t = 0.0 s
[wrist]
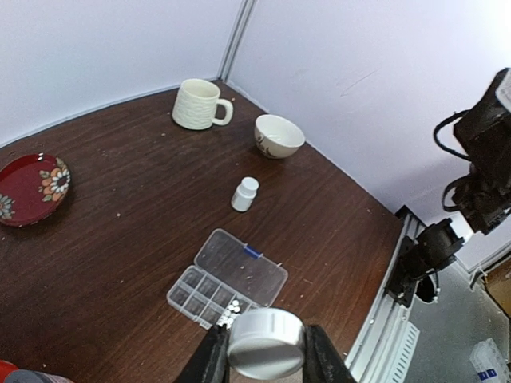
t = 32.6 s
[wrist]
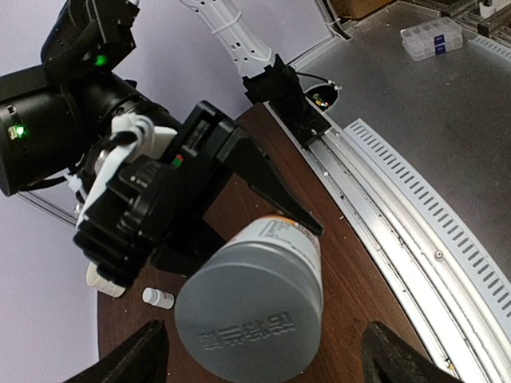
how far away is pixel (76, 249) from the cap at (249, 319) It's about 90.7 cm.
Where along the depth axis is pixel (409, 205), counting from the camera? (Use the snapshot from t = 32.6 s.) I'd estimate 33.8 cm.
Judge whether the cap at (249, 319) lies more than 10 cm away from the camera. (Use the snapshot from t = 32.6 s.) Nope
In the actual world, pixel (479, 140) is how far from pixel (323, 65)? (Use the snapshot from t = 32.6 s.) I get 41.7 cm.
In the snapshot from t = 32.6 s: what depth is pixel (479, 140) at Estimated at 30.8 cm.
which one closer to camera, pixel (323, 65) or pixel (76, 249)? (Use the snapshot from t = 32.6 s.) Looks like pixel (323, 65).
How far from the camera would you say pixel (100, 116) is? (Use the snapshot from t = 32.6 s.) Depth: 15.2 cm.
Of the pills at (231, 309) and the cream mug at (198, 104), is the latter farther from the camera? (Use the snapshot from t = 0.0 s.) Yep
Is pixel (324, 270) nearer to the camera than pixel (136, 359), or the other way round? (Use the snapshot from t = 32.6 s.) The nearer one is pixel (136, 359).
